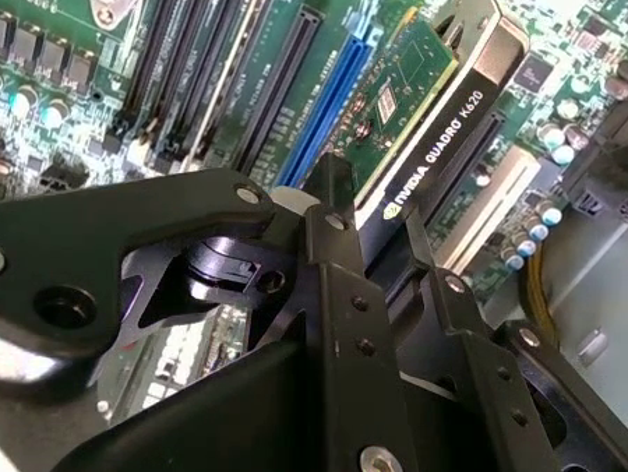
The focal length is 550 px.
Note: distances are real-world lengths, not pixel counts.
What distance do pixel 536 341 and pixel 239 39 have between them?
15.0 centimetres

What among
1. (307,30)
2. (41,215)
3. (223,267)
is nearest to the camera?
(41,215)

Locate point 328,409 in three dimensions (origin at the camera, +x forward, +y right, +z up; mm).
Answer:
(69, 2, -22)

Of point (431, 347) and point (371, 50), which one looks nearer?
point (431, 347)

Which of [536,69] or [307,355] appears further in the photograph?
[536,69]

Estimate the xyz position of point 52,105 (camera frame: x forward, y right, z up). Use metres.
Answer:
(0.216, -0.101, 0.051)

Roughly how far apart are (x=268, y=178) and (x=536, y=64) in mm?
116

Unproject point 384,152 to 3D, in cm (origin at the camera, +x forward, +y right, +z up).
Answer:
(13.7, 1.8, 2.1)

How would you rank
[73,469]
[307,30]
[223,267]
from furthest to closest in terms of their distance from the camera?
[307,30] > [223,267] > [73,469]

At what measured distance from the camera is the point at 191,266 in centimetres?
10.6

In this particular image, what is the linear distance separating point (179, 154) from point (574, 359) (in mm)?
174

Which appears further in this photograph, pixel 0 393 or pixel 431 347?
pixel 431 347

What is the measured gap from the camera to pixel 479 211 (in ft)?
0.749

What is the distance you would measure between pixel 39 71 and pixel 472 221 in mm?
182

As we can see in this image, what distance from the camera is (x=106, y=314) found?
0.225ft

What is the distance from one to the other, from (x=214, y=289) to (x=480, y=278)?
17.6 centimetres

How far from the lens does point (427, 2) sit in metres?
0.197

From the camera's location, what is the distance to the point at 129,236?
0.272 ft

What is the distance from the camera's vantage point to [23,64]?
215mm

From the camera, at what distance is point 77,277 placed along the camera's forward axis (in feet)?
0.235

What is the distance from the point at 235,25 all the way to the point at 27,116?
0.094 m

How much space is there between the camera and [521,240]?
0.240 meters

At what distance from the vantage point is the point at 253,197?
114 mm
